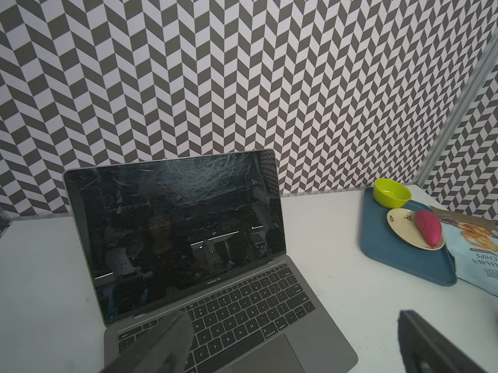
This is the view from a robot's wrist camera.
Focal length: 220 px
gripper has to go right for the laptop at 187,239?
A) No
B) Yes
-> A
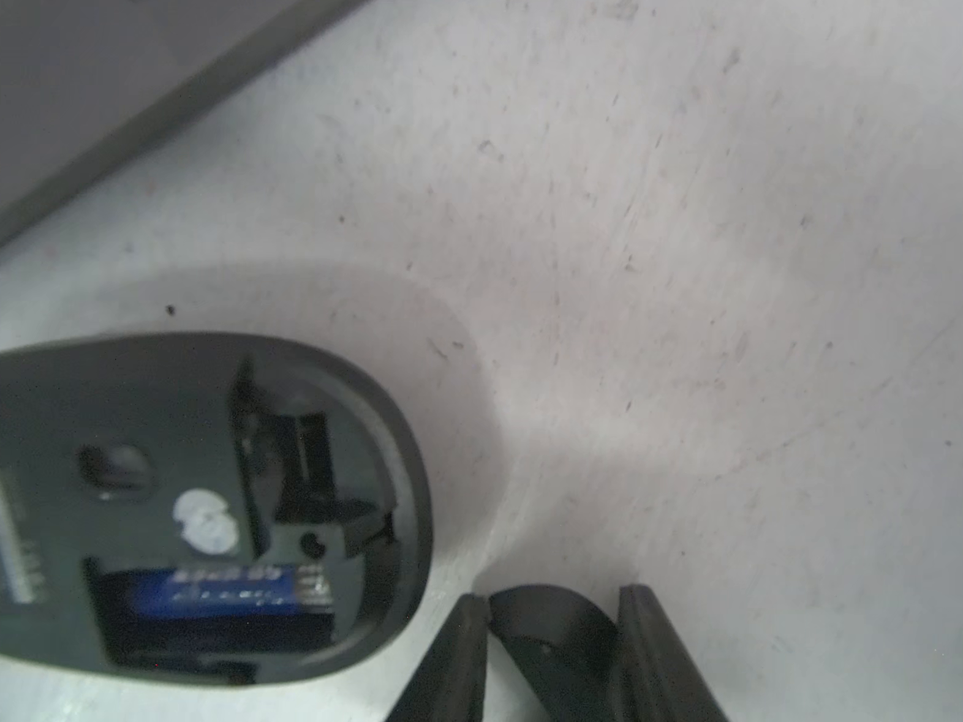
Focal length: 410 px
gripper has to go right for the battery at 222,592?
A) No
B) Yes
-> A
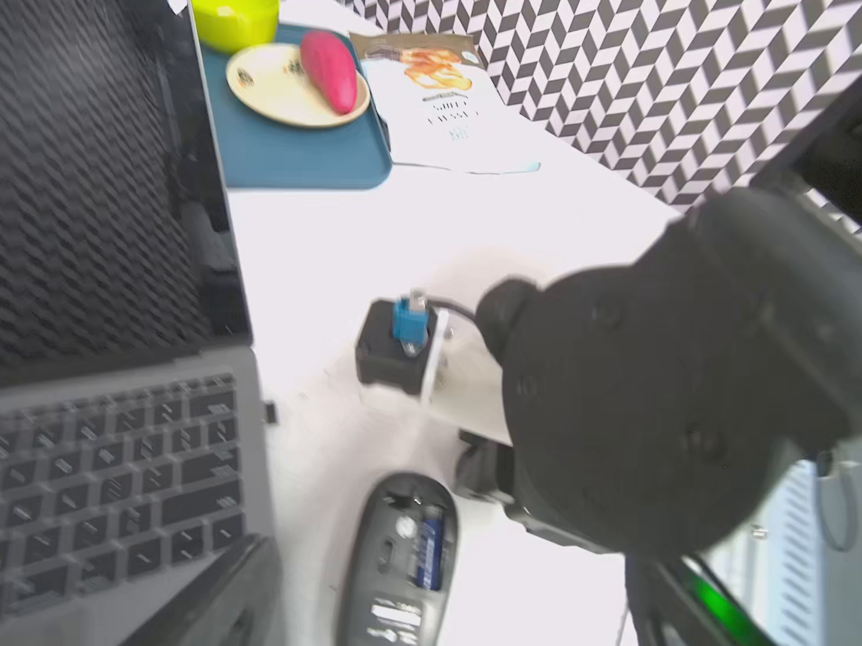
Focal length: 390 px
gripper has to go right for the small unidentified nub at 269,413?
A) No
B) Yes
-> A
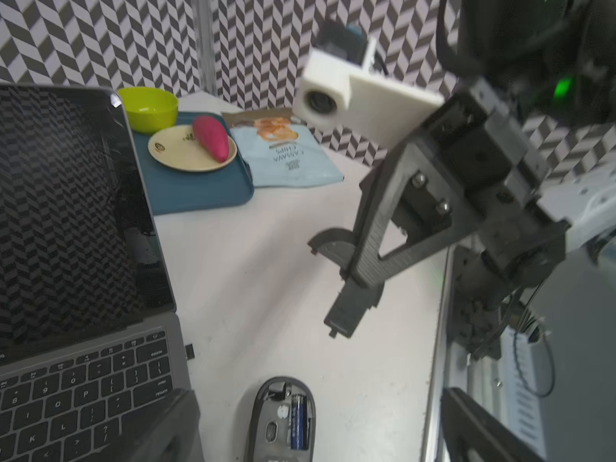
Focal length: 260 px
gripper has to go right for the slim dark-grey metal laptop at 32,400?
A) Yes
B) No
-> B
